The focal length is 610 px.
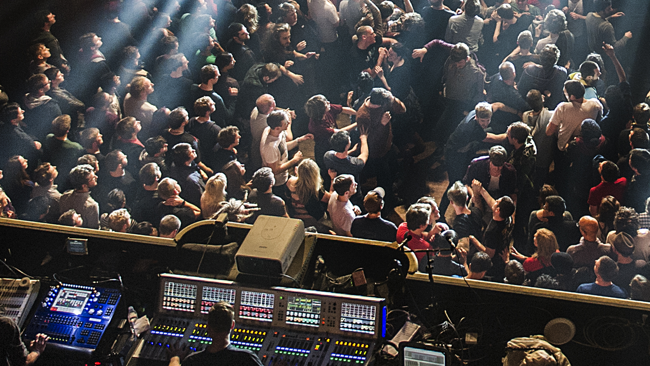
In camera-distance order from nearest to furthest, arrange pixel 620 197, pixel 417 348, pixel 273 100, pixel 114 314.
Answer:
pixel 417 348, pixel 114 314, pixel 620 197, pixel 273 100

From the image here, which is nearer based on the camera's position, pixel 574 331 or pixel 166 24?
pixel 574 331

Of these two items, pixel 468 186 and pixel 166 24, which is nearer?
pixel 468 186

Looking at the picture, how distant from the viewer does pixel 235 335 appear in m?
4.14

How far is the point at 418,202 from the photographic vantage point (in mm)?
6047

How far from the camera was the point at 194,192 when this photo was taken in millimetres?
6527

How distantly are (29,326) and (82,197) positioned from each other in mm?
2377

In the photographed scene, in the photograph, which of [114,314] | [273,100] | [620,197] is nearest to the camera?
[114,314]

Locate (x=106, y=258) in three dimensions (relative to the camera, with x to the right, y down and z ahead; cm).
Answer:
(-168, 58, 470)

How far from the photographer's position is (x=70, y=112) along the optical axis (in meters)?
7.12

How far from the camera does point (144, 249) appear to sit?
181 inches

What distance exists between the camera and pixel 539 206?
587 cm

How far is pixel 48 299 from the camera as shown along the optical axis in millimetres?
4531

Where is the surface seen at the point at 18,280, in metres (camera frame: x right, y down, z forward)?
(-2.33, 0.74, 4.64)

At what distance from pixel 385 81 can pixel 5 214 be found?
442 cm

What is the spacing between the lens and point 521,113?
20.3 ft

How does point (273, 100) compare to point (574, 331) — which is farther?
point (273, 100)

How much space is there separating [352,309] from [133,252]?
178 centimetres

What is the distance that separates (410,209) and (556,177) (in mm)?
1471

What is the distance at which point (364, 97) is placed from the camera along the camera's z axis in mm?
6621

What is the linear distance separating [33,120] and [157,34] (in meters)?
1.75

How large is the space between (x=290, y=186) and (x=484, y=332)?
117 inches

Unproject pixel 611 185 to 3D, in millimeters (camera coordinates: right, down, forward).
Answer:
(2704, 20, 5746)
